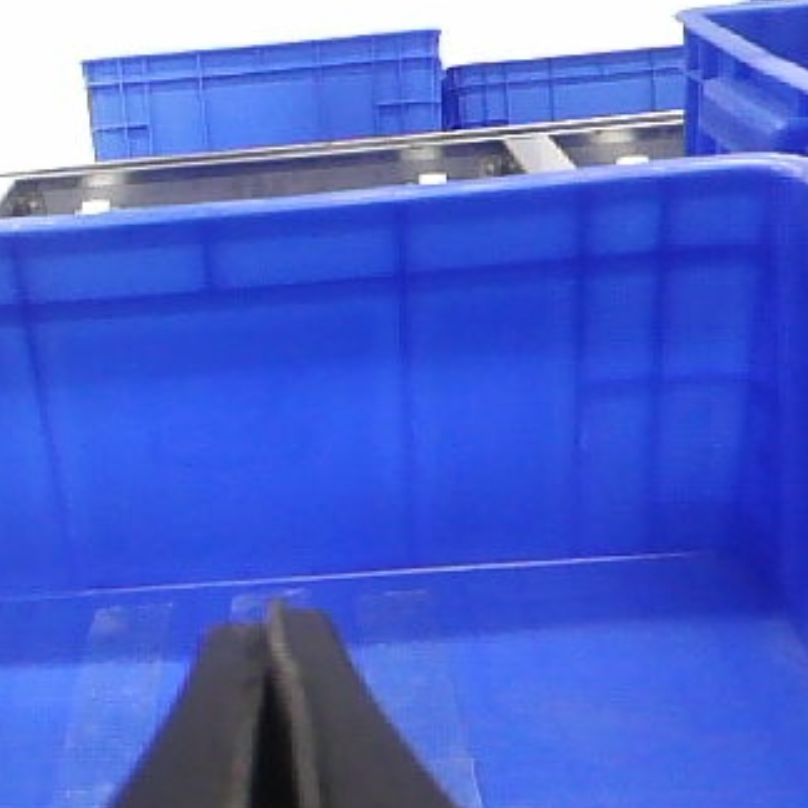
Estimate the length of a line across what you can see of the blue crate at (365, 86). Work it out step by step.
Physical size ≈ 42.2 cm
Edges: (89, 111), (440, 79)
Size in the image = √((440 − 89)² + (111 − 79)²) = 352 px
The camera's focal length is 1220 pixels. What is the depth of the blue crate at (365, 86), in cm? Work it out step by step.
Distance from the camera = focal length × physical size / size in the image = 1220 × 42.2 / 352 = 146.3 cm
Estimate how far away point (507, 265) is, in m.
0.444
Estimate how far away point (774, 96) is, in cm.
58.7
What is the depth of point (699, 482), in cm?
47.9
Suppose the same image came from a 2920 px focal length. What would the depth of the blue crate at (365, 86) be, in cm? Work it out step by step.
Distance from the camera = focal length × physical size / size in the image = 2920 × 42.2 / 352 = 350.1 cm
